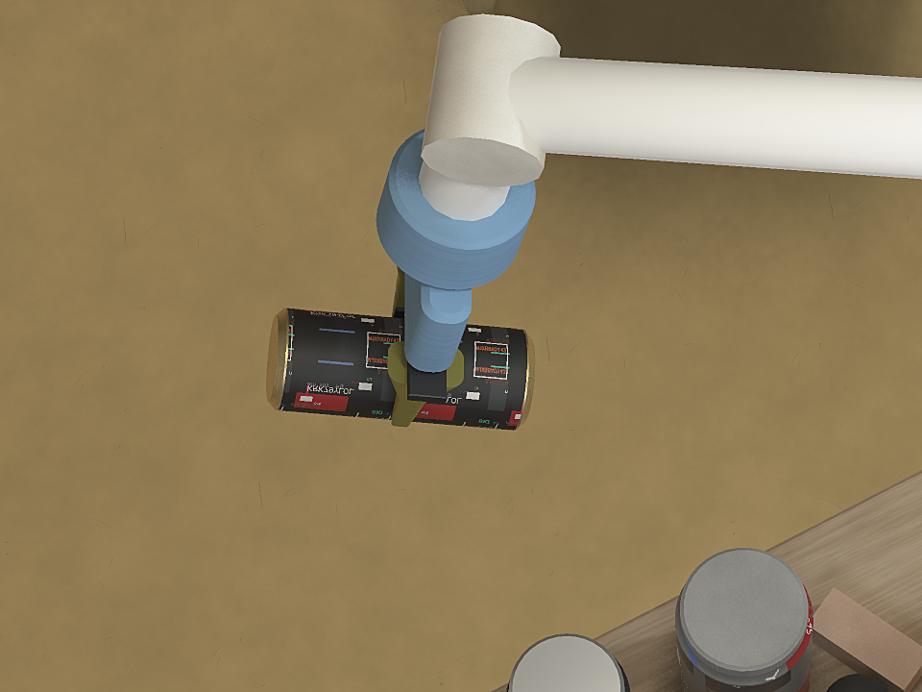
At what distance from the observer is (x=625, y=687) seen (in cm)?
188.9

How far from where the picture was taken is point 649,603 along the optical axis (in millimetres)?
2956

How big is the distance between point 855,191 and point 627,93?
1501 mm

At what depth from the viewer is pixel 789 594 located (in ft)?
6.085

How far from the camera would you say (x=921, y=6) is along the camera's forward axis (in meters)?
3.122

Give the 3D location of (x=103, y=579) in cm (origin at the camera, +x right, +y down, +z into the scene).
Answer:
(-30.0, 19.5, 300.0)

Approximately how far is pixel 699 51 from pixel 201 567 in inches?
24.69

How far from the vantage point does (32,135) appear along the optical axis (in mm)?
3145

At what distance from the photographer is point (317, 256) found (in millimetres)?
3085

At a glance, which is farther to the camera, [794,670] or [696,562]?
[696,562]

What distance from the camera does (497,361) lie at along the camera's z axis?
1.839 m

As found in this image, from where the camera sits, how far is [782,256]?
10.013 ft

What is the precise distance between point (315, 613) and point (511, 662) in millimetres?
169

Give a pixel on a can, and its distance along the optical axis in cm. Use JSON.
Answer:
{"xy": [361, 382], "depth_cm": 182.8}

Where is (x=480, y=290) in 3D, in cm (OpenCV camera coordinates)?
(1.7, -4.7, 306.3)

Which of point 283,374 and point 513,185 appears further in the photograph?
point 283,374

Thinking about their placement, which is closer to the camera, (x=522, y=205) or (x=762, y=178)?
(x=522, y=205)

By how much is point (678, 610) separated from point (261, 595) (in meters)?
1.146
